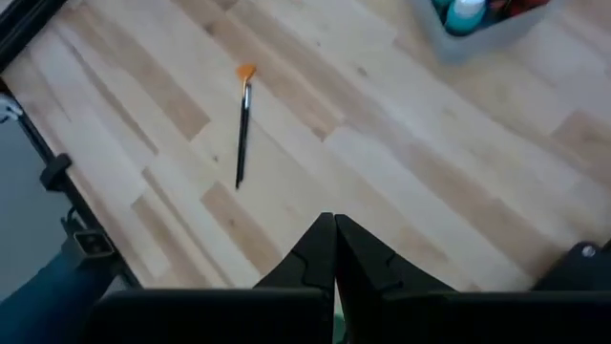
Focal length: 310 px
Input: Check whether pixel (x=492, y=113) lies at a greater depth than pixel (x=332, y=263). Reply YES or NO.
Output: YES
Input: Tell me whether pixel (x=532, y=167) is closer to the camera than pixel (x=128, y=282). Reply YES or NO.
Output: YES
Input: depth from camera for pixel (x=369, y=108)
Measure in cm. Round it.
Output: Approx. 40 cm
